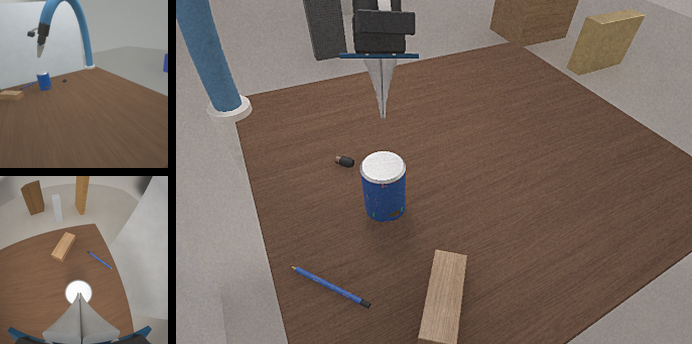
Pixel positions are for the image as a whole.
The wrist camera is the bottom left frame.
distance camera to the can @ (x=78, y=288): 19.8cm.
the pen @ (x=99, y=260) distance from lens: 34.9cm.
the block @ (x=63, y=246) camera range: 32.0cm.
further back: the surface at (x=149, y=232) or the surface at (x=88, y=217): The surface at (x=88, y=217).
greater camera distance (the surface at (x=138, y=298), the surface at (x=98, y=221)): The surface at (x=98, y=221).
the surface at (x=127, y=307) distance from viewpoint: 28.7cm.
